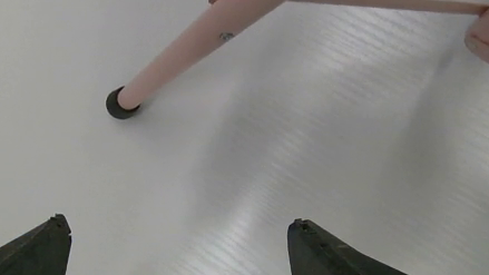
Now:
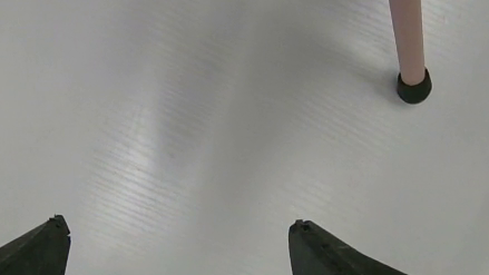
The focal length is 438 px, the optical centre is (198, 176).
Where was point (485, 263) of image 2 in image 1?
out of view
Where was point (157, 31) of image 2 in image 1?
[403, 236]
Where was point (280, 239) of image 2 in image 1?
out of view
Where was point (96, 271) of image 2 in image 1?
out of view
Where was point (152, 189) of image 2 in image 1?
out of view
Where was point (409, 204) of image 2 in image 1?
out of view
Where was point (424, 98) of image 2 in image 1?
out of view
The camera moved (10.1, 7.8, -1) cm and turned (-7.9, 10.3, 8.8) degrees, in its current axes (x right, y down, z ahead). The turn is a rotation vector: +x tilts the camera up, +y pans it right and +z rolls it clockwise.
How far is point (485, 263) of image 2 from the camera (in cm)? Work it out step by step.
Same point in image 1: out of view, so can't triangulate
Depth ≈ 30.9 cm
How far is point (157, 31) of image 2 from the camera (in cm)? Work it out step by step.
Same point in image 1: (403, 236)
Lens distortion: small
With the camera's turn undone = (403, 236) rotated by (7.9, -10.3, -8.8) degrees = (315, 149)
Parallax in x = 315 - 157 = 158 px
Pixels from centre = 315 - 198 = 117 px
Depth = (focal length * move right - pixels from centre * move ahead) / parallax = (438 * 10.1 - 117 * (-1)) / 158 = (4423.8 - (-117)) / 158 = 4540.8 / 158 = 28.7 cm
